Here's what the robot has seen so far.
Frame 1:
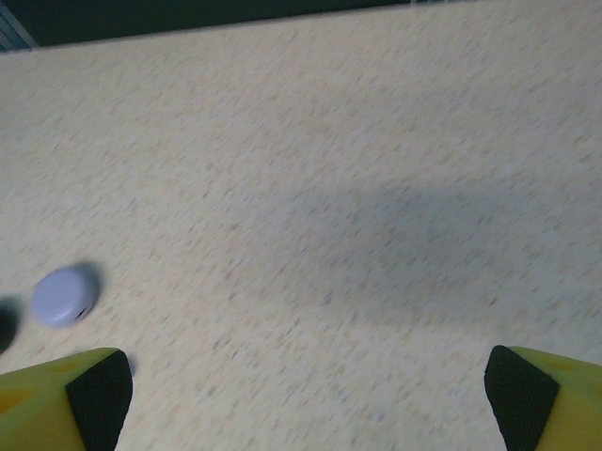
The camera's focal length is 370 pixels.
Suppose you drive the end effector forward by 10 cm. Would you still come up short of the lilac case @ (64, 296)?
Yes
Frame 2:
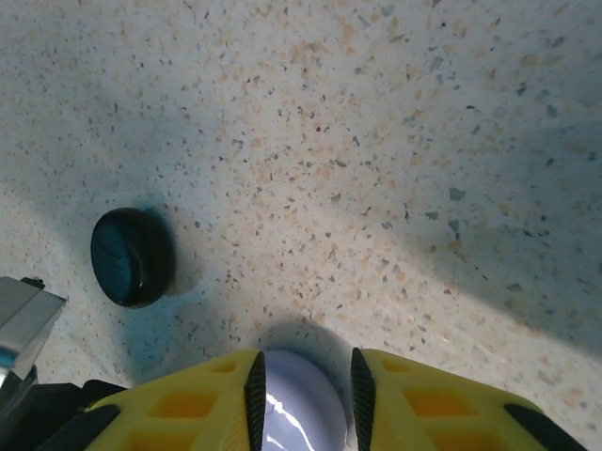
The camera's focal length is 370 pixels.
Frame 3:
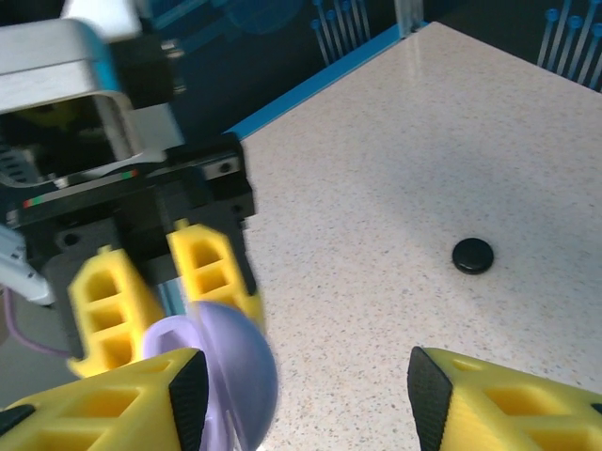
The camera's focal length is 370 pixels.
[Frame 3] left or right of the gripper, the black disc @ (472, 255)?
Right
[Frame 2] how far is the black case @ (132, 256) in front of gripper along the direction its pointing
7.4 cm
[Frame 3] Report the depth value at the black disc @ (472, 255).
45.2 cm
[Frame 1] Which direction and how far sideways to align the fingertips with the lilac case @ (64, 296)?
18.7 cm left
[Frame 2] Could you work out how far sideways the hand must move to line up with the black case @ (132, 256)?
7.8 cm left
